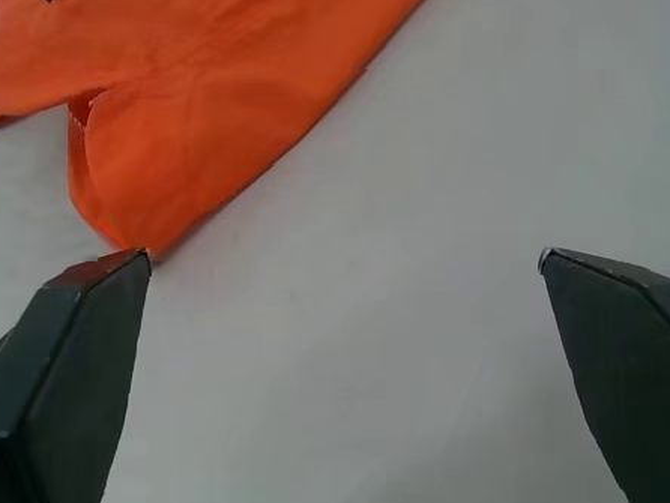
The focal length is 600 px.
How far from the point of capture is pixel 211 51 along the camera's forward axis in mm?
225

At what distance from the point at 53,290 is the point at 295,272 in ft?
0.42

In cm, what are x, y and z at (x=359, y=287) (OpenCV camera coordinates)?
(0.7, 1.1, 18.6)

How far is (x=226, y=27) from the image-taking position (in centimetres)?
22.9

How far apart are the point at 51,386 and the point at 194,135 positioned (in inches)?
6.49

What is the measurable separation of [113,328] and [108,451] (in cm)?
1.7

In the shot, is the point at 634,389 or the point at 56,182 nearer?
the point at 634,389

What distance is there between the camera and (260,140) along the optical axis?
0.23 meters

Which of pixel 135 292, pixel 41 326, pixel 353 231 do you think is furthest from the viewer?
pixel 353 231

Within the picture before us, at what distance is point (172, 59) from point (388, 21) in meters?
0.09

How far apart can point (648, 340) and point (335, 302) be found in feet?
0.38

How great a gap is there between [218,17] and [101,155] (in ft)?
0.23

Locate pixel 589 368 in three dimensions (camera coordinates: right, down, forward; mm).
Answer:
(38, 18, 92)

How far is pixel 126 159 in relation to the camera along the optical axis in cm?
20.5

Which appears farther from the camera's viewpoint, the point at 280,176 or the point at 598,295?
the point at 280,176

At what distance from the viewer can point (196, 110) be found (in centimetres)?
21.6

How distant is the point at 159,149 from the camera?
20.9 cm

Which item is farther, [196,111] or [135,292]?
[196,111]

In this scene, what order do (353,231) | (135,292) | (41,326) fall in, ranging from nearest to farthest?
(41,326) < (135,292) < (353,231)

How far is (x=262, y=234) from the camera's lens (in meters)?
0.22

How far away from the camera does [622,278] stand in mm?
84

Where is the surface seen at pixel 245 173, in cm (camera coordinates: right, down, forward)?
(-3.5, -3.0, 22.7)

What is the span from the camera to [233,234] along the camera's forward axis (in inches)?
8.79
